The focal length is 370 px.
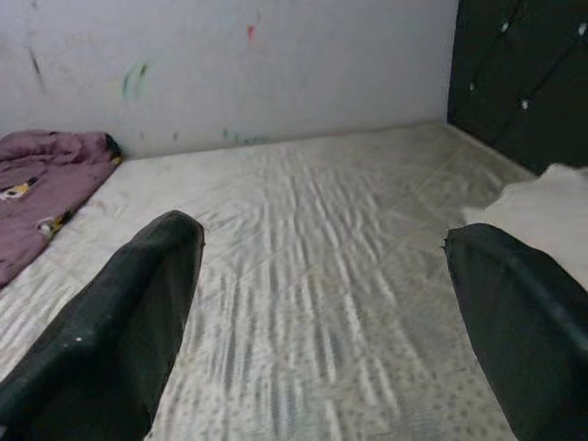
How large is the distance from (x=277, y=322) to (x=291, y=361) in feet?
0.277

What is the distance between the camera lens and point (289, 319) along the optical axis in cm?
64.4

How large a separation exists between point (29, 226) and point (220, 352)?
0.715 metres

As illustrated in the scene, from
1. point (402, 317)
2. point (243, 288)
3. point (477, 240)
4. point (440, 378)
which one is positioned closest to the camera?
point (477, 240)

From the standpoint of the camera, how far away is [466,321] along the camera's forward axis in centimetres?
9.5

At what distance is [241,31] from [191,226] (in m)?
1.350

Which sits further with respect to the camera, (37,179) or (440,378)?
(37,179)

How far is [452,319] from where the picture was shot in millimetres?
615

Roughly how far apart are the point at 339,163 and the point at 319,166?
6.6cm

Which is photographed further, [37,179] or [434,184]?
[37,179]

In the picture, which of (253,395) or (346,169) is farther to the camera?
(346,169)

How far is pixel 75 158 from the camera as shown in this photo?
1327 mm

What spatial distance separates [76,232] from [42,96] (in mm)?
663

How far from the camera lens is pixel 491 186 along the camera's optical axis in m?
0.983

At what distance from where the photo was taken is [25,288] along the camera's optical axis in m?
0.801

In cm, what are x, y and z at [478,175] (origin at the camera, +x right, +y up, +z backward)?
(51.6, 11.7, -104.7)

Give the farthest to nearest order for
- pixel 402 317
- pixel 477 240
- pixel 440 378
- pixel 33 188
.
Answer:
pixel 33 188 > pixel 402 317 > pixel 440 378 > pixel 477 240

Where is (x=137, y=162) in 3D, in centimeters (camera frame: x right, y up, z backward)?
(-59.3, 20.5, -140.7)

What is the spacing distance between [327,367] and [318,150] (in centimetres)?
90.3

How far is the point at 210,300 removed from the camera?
705mm

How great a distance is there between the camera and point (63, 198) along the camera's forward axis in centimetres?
110.9

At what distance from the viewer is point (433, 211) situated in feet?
2.980

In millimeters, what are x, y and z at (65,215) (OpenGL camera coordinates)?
(-642, 3, -1045)
